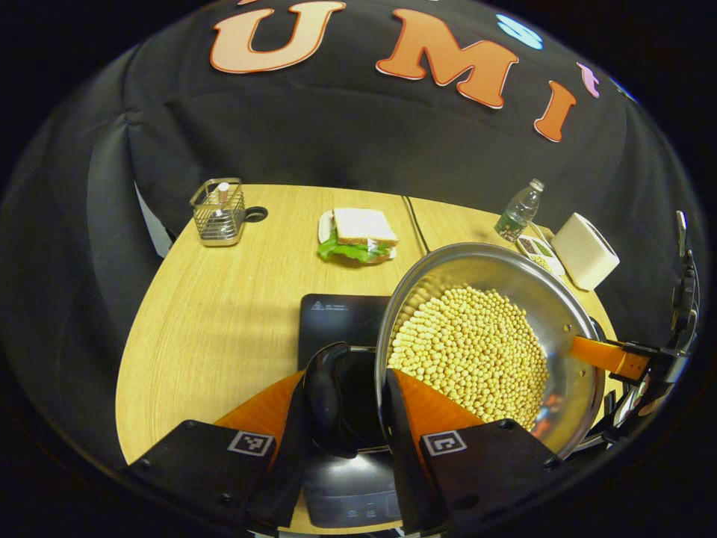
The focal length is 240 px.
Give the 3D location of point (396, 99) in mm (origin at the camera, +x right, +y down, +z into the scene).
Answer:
(89, -413, 387)

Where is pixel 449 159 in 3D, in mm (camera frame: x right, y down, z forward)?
(229, -306, 503)

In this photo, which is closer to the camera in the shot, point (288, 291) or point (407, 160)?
point (288, 291)

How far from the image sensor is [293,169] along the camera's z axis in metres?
0.518

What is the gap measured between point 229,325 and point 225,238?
146 mm

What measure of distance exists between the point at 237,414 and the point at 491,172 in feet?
2.330

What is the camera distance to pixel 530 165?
0.492 m

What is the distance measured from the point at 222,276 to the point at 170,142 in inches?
22.27

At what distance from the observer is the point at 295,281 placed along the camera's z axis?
0.969 ft

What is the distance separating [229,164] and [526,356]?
703 millimetres

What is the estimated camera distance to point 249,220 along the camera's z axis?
36.6 cm

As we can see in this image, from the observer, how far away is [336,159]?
0.505 m

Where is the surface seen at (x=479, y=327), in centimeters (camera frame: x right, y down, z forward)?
(10.0, 5.4, 17.3)

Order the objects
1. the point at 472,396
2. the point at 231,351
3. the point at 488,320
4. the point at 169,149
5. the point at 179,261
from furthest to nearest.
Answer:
1. the point at 169,149
2. the point at 179,261
3. the point at 231,351
4. the point at 488,320
5. the point at 472,396

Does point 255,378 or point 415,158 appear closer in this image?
point 255,378

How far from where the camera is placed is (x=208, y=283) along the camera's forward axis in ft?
0.860

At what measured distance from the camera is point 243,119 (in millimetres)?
404

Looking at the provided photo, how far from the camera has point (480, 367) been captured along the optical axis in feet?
0.480

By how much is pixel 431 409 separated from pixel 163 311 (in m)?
0.309

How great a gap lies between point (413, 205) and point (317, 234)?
10.26 inches

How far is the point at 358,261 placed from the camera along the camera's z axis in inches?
13.58

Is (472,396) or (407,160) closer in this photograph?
(472,396)

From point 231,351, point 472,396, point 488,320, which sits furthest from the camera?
point 231,351
